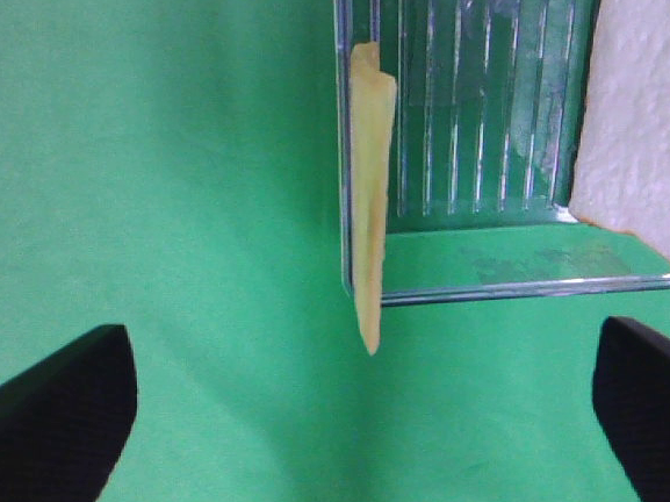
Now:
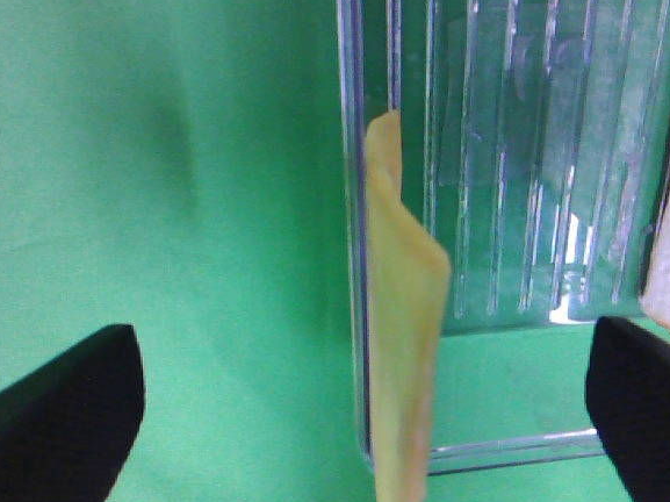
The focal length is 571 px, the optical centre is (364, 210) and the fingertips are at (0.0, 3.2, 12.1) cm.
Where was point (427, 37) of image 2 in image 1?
out of view
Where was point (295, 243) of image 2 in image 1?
[299, 149]
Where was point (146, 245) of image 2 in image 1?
[187, 145]
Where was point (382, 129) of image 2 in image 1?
[365, 48]
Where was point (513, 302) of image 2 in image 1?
[468, 204]
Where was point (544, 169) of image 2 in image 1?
[489, 94]
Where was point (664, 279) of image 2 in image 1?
[583, 183]
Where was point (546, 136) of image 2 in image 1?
[490, 68]
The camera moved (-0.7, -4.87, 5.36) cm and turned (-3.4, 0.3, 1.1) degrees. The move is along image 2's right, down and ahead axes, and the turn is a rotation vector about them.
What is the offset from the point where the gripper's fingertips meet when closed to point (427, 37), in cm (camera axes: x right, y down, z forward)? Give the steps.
Match in image 1: out of view, so can't triangulate
Depth by eye: about 15.8 cm
Right of the camera = (x - centre x) * depth / focal length = (427 - 364) * 15.8 / 571 = 1.7 cm
Down from the camera = (y - centre y) * depth / focal length = (37 - 210) * 15.8 / 571 = -4.8 cm
Offset = (right, down, depth) - fingertips = (1.7, -4.8, 15.8) - (0.0, 3.2, 12.1) = (1.7, -8.0, 3.7) cm
Would the fingertips close on that exact spot? no
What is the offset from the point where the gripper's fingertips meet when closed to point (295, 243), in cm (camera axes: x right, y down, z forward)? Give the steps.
Match in image 1: (299, 149)
Lens distortion: small
With the camera's turn undone = (299, 149) rotated by (3.4, -0.3, -1.1) degrees = (294, 116)
Parallax in y = 116 - 243 = -127 px
Pixels from centre = 116 - 210 = -94 px
Depth = (focal length * move down - pixels from centre * move ahead) / parallax = (571 * (-4.87) - (-94) * 5.36) / (-127) = (-2780.77 - (-503.84)) / (-127) = -2276.93 / (-127) = 17.9 cm
Right of the camera = (x - centre x) * depth / focal length = (295 - 364) * 17.9 / 571 = -2.2 cm
Down from the camera = (y - centre y) * depth / focal length = (243 - 210) * 17.9 / 571 = 1.0 cm
Offset = (right, down, depth) - fingertips = (-2.2, 1.0, 17.9) - (0.0, 3.2, 12.1) = (-2.2, -2.2, 5.8) cm
Would the fingertips close on that exact spot? no
